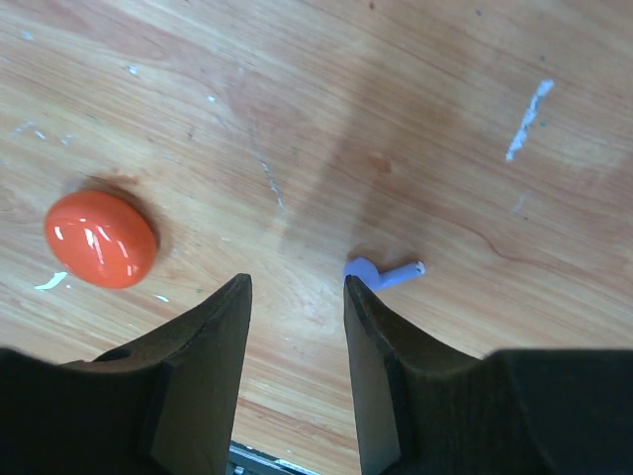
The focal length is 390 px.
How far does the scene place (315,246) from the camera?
0.165 meters

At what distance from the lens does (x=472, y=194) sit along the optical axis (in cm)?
13.6

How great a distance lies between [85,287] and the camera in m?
0.217

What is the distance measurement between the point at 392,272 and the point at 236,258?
0.071 m

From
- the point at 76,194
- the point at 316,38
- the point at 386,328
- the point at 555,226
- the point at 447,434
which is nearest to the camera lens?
the point at 447,434

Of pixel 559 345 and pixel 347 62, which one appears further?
pixel 559 345

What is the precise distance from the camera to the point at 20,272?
0.222 meters

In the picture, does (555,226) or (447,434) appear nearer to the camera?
(447,434)

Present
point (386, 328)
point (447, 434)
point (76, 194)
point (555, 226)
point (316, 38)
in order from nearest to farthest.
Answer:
point (447, 434)
point (386, 328)
point (316, 38)
point (555, 226)
point (76, 194)

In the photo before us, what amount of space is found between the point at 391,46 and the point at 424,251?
7.8 centimetres

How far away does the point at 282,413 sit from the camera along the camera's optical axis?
257 millimetres

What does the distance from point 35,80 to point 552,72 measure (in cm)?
17.8

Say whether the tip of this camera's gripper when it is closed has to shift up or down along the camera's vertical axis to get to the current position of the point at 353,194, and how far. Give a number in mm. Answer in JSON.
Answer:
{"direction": "up", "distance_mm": 35}

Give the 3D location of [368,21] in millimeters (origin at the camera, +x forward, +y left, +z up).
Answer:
(111, -16, 62)

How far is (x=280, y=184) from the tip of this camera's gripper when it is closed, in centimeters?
4.0

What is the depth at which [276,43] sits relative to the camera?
119mm

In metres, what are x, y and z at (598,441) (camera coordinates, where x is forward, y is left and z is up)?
(0.030, -0.022, -0.016)

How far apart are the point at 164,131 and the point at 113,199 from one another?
4.0cm

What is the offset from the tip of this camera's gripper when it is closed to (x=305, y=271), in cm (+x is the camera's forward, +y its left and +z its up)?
(2.6, -0.3, 0.3)

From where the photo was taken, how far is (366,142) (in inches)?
5.24

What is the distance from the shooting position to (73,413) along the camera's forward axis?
0.045 meters

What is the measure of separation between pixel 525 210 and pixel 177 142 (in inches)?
5.16

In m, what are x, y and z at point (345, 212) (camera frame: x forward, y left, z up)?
(0.152, -0.013, 0.009)

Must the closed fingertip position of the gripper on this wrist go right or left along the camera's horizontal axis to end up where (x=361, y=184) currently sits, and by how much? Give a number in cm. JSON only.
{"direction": "right", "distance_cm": 2.4}

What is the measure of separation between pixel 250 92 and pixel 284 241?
64 millimetres

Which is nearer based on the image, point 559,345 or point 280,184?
point 280,184

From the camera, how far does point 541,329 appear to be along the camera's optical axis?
6.57 inches
